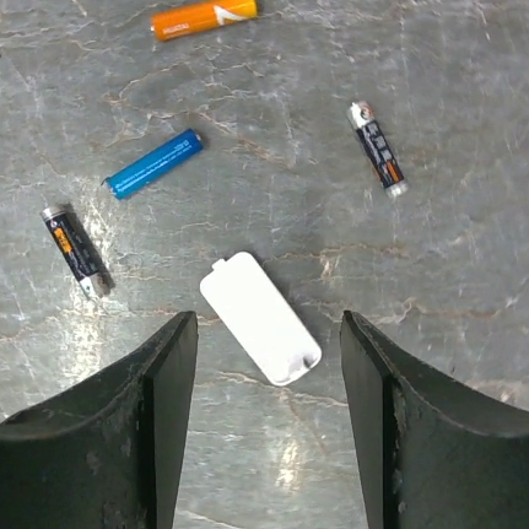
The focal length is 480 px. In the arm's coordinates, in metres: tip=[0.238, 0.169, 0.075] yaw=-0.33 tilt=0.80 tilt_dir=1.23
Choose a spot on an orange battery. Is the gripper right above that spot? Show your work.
Orange battery: at (204, 16)
Going straight down, the gripper lands at: (265, 293)
Error right in the image ≈ -0.024 m
Error up in the image ≈ 0.113 m
Image right, in the arm's axes = (cos(yaw), sin(yaw)) = (cos(-0.33), sin(-0.33)) = (0.946, -0.324)
Image up, in the arm's axes = (-sin(yaw), cos(yaw)) = (0.324, 0.946)
Move = error right × image right + error up × image up = -0.024 × (0.946, -0.324) + 0.113 × (0.324, 0.946) = (0.014, 0.115) m
Goal = tip + move = (0.238, 0.169) + (0.014, 0.115) = (0.252, 0.284) m
Length of the move = √(0.014² + 0.115²) = 0.116 m
Lined up (within 0.02 m)? 0.116 ≥ 0.02, so no
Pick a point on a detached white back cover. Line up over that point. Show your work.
Detached white back cover: at (239, 290)
Going straight down, the gripper lands at: (265, 293)
Error right in the image ≈ -0.012 m
Error up in the image ≈ 0.001 m
Image right, in the arm's axes = (cos(yaw), sin(yaw)) = (cos(-0.33), sin(-0.33)) = (0.946, -0.324)
Image up, in the arm's axes = (-sin(yaw), cos(yaw)) = (0.324, 0.946)
Move = error right × image right + error up × image up = -0.012 × (0.946, -0.324) + 0.001 × (0.324, 0.946) = (-0.011, 0.005) m
Goal = tip + move = (0.238, 0.169) + (-0.011, 0.005) = (0.227, 0.174) m
Length of the move = √((-0.011)² + 0.005²) = 0.012 m
Lined up to begin with (within 0.02 m)? 0.012 < 0.02, so yes
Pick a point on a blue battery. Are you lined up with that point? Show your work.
Blue battery: at (160, 161)
Going straight down, the gripper lands at: (265, 293)
Error right in the image ≈ -0.043 m
Error up in the image ≈ 0.056 m
Image right, in the arm's axes = (cos(yaw), sin(yaw)) = (cos(-0.33), sin(-0.33)) = (0.946, -0.324)
Image up, in the arm's axes = (-sin(yaw), cos(yaw)) = (0.324, 0.946)
Move = error right × image right + error up × image up = -0.043 × (0.946, -0.324) + 0.056 × (0.324, 0.946) = (-0.023, 0.067) m
Goal = tip + move = (0.238, 0.169) + (-0.023, 0.067) = (0.215, 0.236) m
Length of the move = √((-0.023)² + 0.067²) = 0.071 m
Lined up (within 0.02 m)? 0.071 ≥ 0.02, so no
